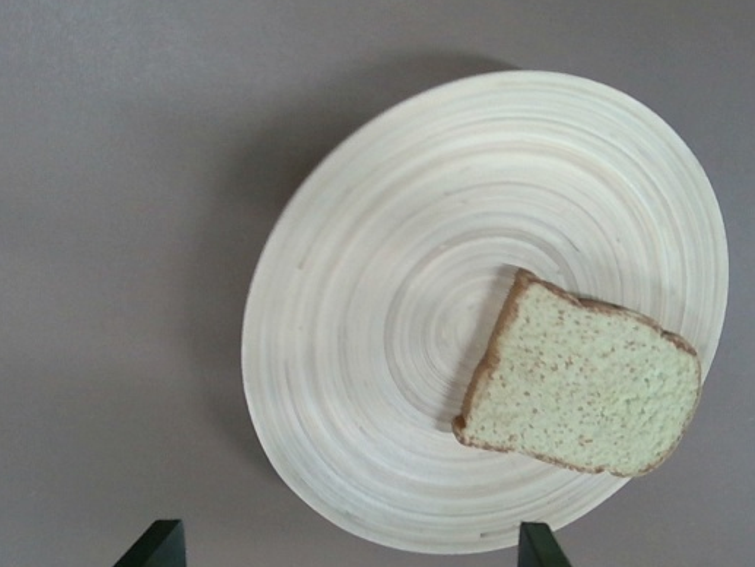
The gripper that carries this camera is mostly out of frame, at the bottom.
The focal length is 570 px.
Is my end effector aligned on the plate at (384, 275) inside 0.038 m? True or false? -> False.
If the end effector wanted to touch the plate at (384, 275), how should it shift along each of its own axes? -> Right 9 mm, up 85 mm, forward 176 mm.
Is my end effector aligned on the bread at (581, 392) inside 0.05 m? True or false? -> False.
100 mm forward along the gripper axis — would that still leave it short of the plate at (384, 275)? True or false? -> True.
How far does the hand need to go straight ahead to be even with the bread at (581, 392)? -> 205 mm.
